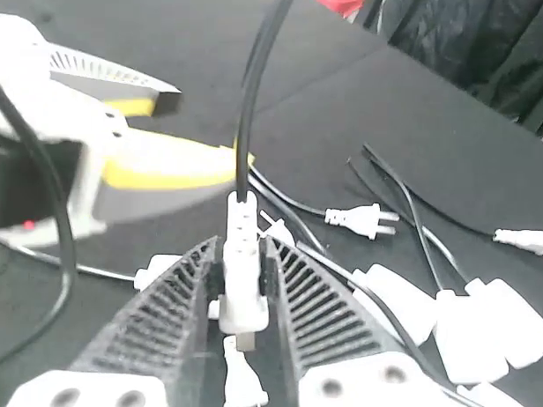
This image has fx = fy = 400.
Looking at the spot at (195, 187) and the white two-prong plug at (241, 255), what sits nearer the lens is the white two-prong plug at (241, 255).
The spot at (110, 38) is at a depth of 17 inches.
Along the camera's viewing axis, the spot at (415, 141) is 15 inches out.
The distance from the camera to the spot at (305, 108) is 15 inches.
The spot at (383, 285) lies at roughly 10 inches from the camera.
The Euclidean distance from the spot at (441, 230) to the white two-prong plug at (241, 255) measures 10 inches.
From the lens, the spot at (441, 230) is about 13 inches away.
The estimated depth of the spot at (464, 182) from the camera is 14 inches.
